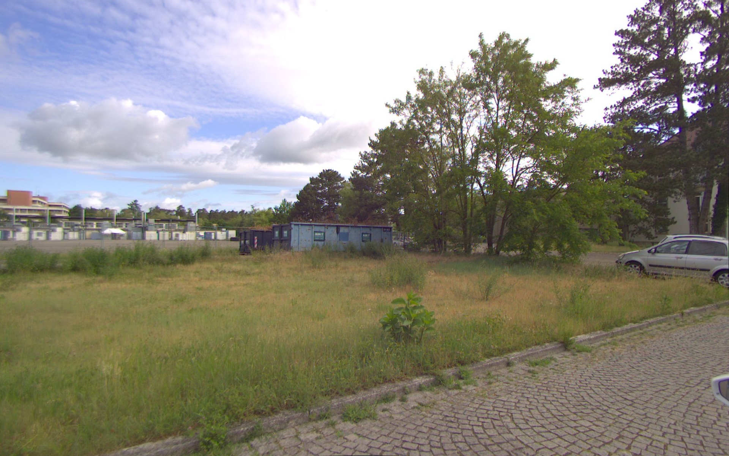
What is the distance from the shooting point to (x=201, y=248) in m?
15.3

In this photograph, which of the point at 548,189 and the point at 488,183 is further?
the point at 548,189

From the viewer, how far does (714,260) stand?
11636 millimetres

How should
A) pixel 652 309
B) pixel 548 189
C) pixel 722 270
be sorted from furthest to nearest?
1. pixel 548 189
2. pixel 722 270
3. pixel 652 309

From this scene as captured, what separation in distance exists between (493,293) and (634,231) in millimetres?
60178

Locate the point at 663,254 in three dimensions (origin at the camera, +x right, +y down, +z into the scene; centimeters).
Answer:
(1004, 77, 1268)

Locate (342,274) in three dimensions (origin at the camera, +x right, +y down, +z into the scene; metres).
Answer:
(-0.81, 1.36, 12.09)

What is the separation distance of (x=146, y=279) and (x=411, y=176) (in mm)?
11398

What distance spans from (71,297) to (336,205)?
70014mm

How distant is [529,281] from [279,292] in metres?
7.33

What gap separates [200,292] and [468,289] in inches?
259

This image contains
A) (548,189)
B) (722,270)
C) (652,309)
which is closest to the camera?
(652,309)

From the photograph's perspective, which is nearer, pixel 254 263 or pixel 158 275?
pixel 158 275

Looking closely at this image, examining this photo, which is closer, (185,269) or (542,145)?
(185,269)

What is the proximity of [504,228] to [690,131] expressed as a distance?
745 inches

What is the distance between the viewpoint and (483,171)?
15.4 m

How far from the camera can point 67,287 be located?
29.4ft

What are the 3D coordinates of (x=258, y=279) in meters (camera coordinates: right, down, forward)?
(-3.31, 1.42, 11.36)

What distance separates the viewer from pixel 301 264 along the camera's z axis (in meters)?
14.5

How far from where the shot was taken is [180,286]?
31.9 feet

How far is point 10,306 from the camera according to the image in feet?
22.4

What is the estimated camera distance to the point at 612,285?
10.3 meters

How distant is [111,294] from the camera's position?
27.4 feet
